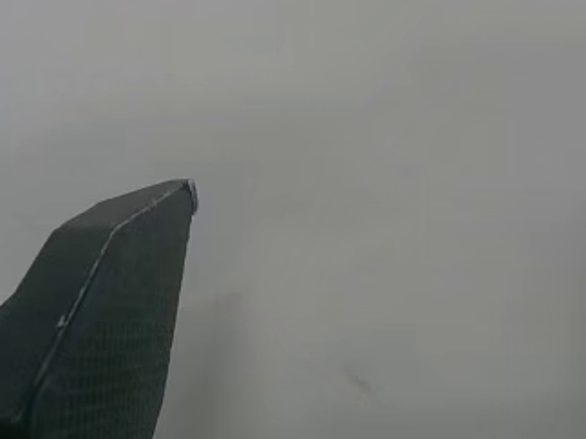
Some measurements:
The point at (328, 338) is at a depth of 0.111 m.
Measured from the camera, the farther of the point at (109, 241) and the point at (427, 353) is the point at (427, 353).
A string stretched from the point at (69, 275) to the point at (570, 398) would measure 0.069 m.
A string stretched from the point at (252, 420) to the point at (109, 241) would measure 0.044 m.
